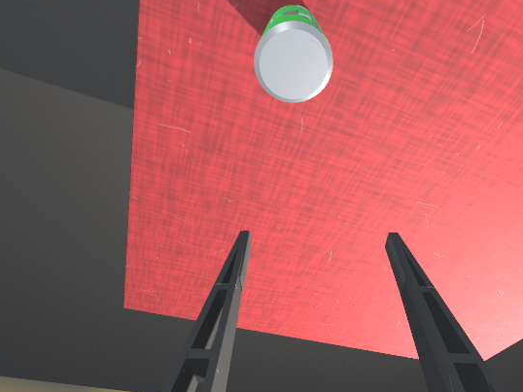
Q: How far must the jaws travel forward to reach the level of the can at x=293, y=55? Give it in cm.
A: 10.0 cm
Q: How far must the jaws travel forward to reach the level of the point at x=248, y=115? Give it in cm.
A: 23.4 cm
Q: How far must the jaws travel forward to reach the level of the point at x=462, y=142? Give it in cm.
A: 24.0 cm
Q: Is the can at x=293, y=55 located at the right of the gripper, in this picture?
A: no
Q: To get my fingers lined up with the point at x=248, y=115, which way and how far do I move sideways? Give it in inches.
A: left 2.8 in
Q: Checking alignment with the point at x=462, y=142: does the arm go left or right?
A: right
